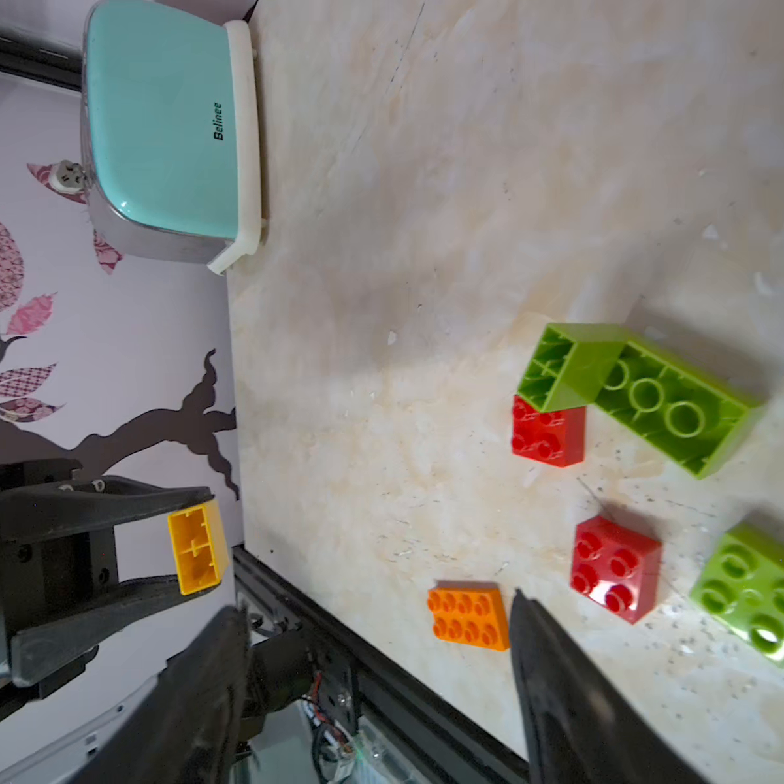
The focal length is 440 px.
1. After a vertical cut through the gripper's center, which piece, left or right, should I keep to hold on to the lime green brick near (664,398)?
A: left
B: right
B
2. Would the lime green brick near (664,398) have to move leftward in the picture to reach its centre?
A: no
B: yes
B
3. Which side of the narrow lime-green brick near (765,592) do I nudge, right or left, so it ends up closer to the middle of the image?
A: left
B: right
B
